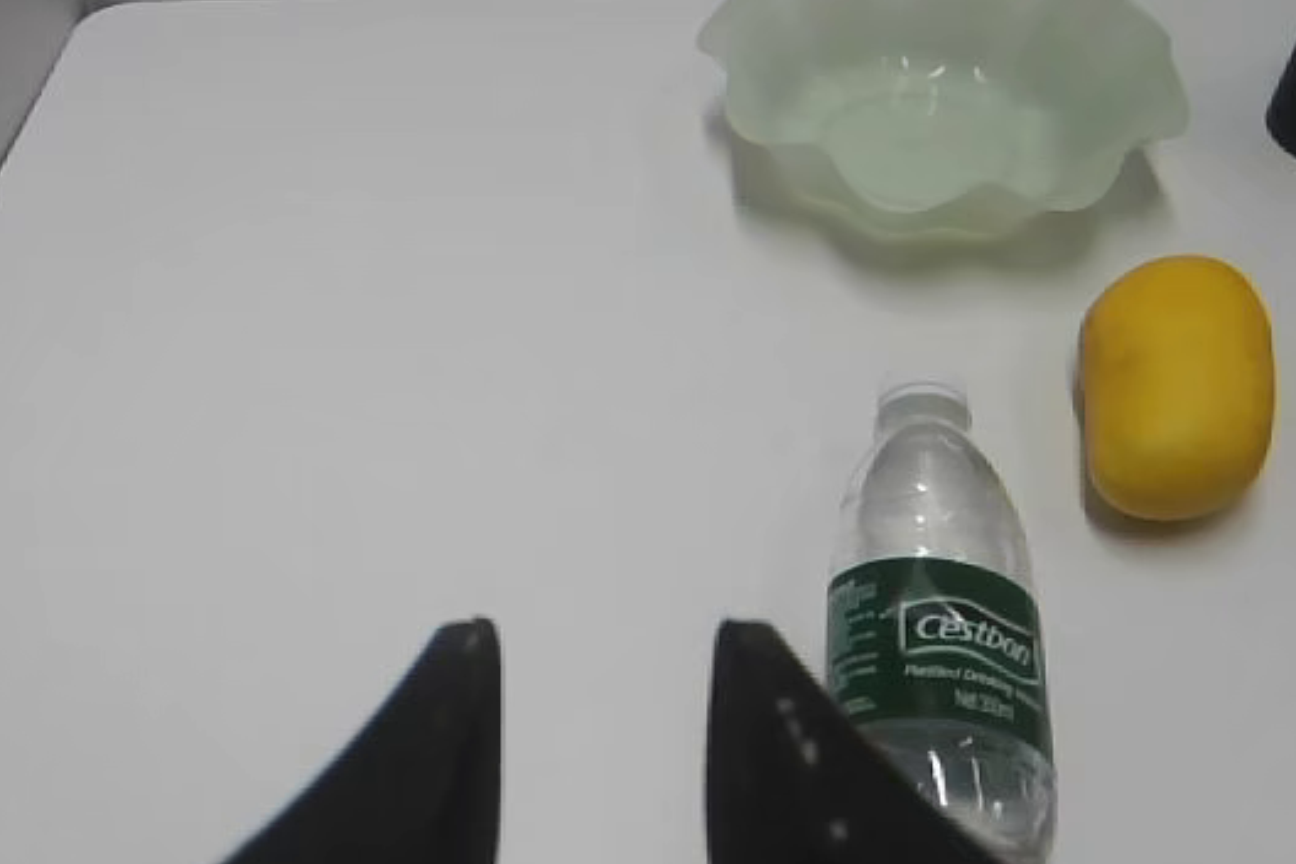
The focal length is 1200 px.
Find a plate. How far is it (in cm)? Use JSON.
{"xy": [943, 72], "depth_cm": 61.3}
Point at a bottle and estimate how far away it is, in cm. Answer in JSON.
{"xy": [943, 636], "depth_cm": 33.8}
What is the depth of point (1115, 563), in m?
0.416
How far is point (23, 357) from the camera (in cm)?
50.3
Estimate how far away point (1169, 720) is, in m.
0.376
